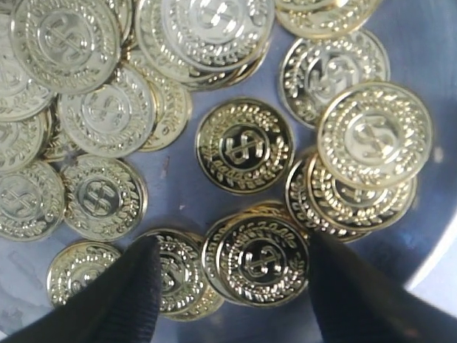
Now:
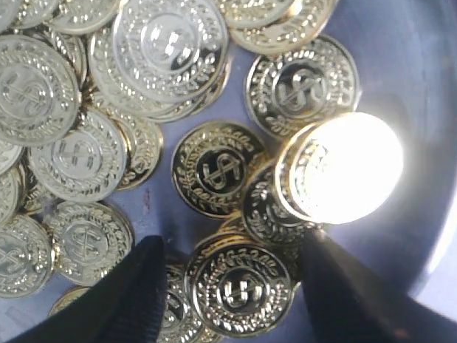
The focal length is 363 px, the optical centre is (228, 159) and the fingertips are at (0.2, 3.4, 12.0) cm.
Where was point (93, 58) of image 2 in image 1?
[139, 16]
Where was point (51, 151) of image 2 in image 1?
[81, 102]
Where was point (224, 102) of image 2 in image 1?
[257, 80]
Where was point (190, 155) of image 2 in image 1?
[216, 127]
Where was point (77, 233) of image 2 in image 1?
[93, 187]
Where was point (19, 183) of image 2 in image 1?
[45, 129]
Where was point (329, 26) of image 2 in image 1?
[370, 22]
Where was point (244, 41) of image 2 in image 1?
[288, 22]
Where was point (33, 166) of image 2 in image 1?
[61, 114]
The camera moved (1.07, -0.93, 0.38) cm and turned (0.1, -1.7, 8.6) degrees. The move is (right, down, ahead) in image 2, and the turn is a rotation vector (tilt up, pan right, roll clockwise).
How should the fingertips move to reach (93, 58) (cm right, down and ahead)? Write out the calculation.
Match in image 1: (139, 16)
Lens distortion: small
Corrected for the turn = (139, 16) rotated by (-0.1, 1.7, -8.6) degrees = (130, 32)
Disparity in x = 130 - 93 = 37 px
Pixels from centre = 130 - 228 = -98 px
Depth = (focal length * move right - pixels from centre * move ahead) / disparity = (363 * 1.07 - (-98) * 0.38) / 37 = (388.41 - (-37.24)) / 37 = 425.65 / 37 = 11.5 cm
Right of the camera = (x - centre x) * depth / focal length = (93 - 228) * 11.5 / 363 = -4.3 cm
Down from the camera = (y - centre y) * depth / focal length = (58 - 159) * 11.5 / 363 = -3.2 cm
Offset = (right, down, depth) - fingertips = (-4.3, -3.2, 11.5) - (0.2, 3.4, 12.0) = (-4.5, -6.6, -0.5) cm
Between the fingers? no
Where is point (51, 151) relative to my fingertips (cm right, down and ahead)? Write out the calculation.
Match in image 1: (81, 102)
Lens distortion: small
Corrected for the turn = (81, 102) rotated by (-0.1, 1.7, -8.6) degrees = (87, 125)
Disparity in x = 87 - 51 = 36 px
Pixels from centre = 87 - 228 = -141 px
Depth = (focal length * move right - pixels from centre * move ahead) / disparity = (363 * 1.07 - (-141) * 0.38) / 36 = (388.41 - (-53.58)) / 36 = 441.99 / 36 = 12.3 cm
Right of the camera = (x - centre x) * depth / focal length = (51 - 228) * 12.3 / 363 = -6.0 cm
Down from the camera = (y - centre y) * depth / focal length = (151 - 159) * 12.3 / 363 = -0.3 cm
Offset = (right, down, depth) - fingertips = (-6.0, -0.3, 12.3) - (0.2, 3.4, 12.0) = (-6.2, -3.7, 0.3) cm
Between the fingers? no
